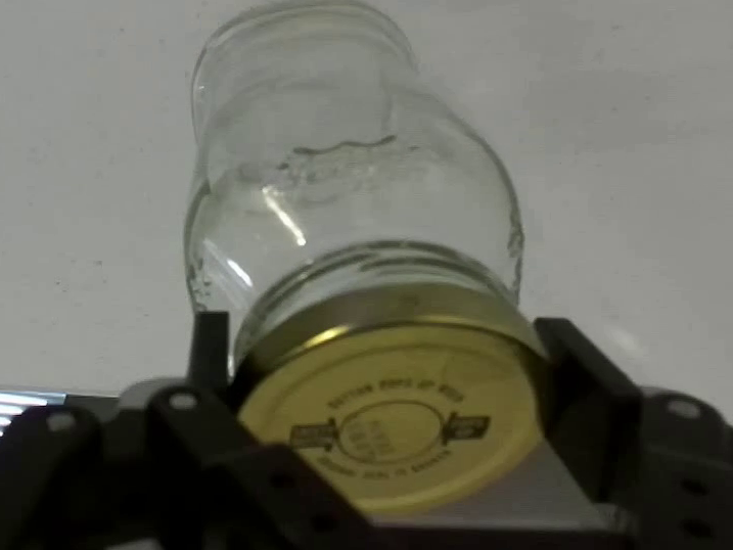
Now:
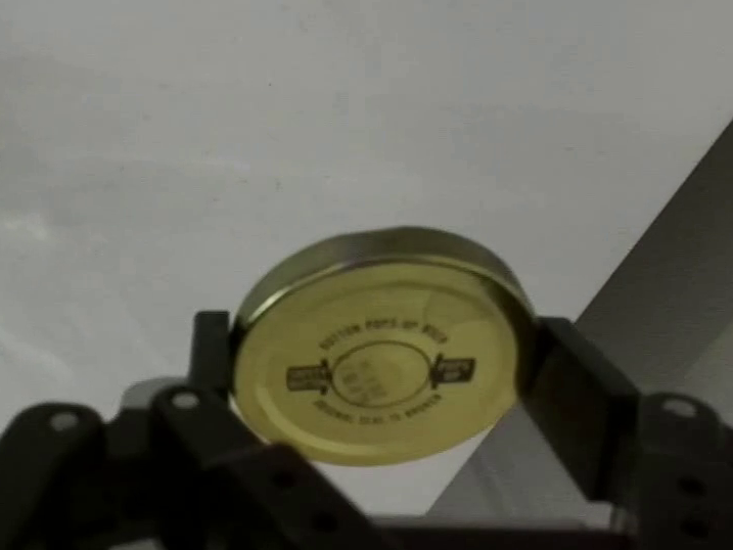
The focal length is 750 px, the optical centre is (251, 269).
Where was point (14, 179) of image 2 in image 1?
[473, 86]
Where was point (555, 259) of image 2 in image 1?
out of view
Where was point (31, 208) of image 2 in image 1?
[491, 119]
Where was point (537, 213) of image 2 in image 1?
out of view
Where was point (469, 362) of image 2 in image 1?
moved
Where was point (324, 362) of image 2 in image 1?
moved
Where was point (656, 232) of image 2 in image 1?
out of view
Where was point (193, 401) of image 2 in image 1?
on the gripper
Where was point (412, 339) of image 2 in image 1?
moved
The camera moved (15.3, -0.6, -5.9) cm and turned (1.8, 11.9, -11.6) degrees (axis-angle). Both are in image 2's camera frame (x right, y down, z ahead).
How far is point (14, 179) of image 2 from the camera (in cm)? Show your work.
Match in image 1: (473, 86)
Lens distortion: small
Without the rotation = (473, 86) rotated by (-1.8, -11.9, 11.6) degrees = (339, 148)
Shift in x = 339 - 14 = 325 px
Pixels from centre = 339 - 251 = 88 px
Depth = (focal length * move right - pixels from centre * move ahead) / shift = (750 * 15.3 - 88 * (-5.9)) / 325 = (11475 - (-519.2)) / 325 = 11994.2 / 325 = 36.9 cm
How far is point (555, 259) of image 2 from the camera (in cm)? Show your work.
Match in image 1: out of view, so can't triangulate
Estimated depth ≈ 42.3 cm
